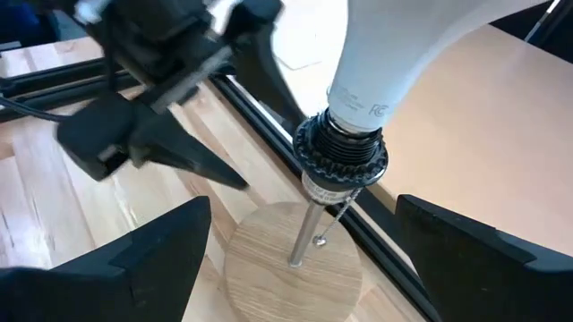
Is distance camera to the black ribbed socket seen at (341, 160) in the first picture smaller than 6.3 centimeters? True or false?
False.

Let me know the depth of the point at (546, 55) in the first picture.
75.8 centimeters.

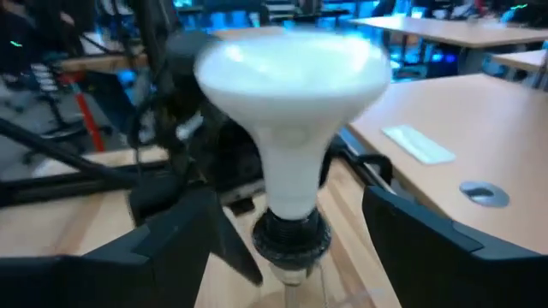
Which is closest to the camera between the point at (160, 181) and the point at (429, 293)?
The point at (429, 293).

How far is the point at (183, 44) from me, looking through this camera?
24.2 centimeters.

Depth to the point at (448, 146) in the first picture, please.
47.6 centimeters.

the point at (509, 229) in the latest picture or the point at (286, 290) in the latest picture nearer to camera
The point at (286, 290) in the latest picture.

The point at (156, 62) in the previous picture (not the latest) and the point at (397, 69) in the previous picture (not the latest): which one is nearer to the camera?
The point at (397, 69) in the previous picture (not the latest).

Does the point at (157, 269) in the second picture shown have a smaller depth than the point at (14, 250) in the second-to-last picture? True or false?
True.

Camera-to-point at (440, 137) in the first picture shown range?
48.9 centimeters.

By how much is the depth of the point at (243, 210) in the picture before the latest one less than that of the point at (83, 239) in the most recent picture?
10.7 centimeters.

